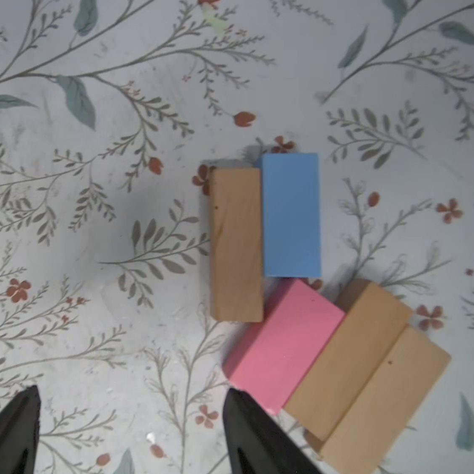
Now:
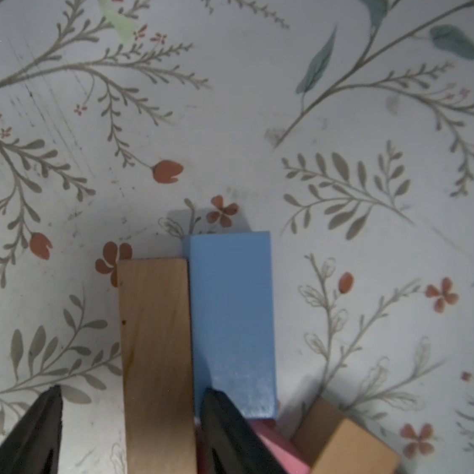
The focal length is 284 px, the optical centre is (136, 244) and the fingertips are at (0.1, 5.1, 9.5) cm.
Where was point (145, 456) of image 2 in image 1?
[227, 297]
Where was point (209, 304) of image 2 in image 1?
[275, 199]
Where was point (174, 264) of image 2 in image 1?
[251, 171]
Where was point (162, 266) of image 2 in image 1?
[243, 172]
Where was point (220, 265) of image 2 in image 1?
[283, 174]
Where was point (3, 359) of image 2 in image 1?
[126, 240]
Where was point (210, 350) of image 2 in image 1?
[275, 230]
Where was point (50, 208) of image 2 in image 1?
[163, 141]
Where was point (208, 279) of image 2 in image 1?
[275, 183]
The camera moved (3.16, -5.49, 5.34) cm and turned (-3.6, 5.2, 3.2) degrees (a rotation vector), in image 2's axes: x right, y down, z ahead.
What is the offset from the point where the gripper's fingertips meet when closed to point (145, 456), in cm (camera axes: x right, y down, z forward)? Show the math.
In image 1: (227, 297)
Lens distortion: small
Corrected for the turn = (227, 297) rotated by (3.6, -5.2, -3.2) degrees = (201, 273)
Parallax in y = 273 − 456 = -183 px
Pixels from centre = 273 − 244 = 29 px
Depth = (focal length × move down − pixels from centre × move ahead) / parallax = (284 × (-5.49) − 29 × 5.34) / (-183) = (-1559.16 − 154.86) / (-183) = -1714.02 / (-183) = 9.4 cm
Right of the camera ≈ 0.3 cm
Down from the camera ≈ 6.5 cm
Offset = (right, down, depth) − fingertips = (0.3, 6.5, 9.4) − (0.1, 5.1, 9.5) = (0.2, 1.4, -0.1) cm
If I closed now, would that point be between the fingertips? maybe
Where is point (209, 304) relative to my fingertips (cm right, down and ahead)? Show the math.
In image 1: (275, 199)
Lens distortion: small
Corrected for the turn = (275, 199) rotated by (3.6, -5.2, -3.2) degrees = (243, 176)
Parallax in y = 176 − 304 = -128 px
Pixels from centre = 176 − 244 = -68 px
Depth = (focal length × move down − pixels from centre × move ahead) / parallax = (284 × (-5.49) − (-68) × 5.34) / (-128) = (-1559.16 − (-363.12)) / (-128) = -1196.04 / (-128) = 9.3 cm
Right of the camera = (x − centre x) × depth / focal length = (209 − 136) × 9.3 / 284 = 2.4 cm
Down from the camera = (y − centre y) × depth / focal length = (304 − 244) × 9.3 / 284 = 2.0 cm
Offset = (right, down, depth) − fingertips = (2.4, 2.0, 9.3) − (0.1, 5.1, 9.5) = (2.3, -3.1, -0.2) cm
If I closed now, would that point be between the fingertips? no
